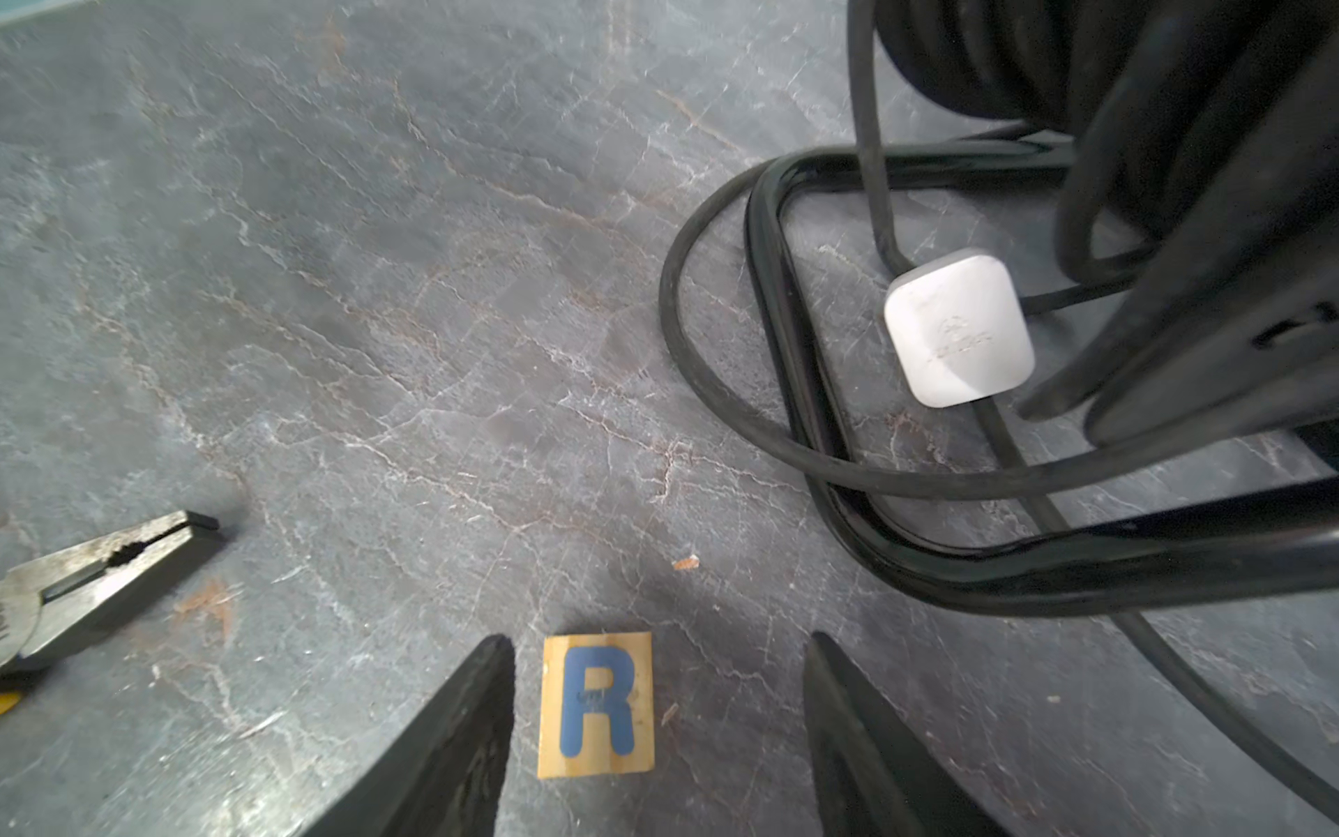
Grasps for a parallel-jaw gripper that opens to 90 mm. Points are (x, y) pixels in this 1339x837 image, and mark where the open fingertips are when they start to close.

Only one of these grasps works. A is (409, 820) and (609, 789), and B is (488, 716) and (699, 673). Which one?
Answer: B

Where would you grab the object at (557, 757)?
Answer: [[507, 702], [685, 696]]

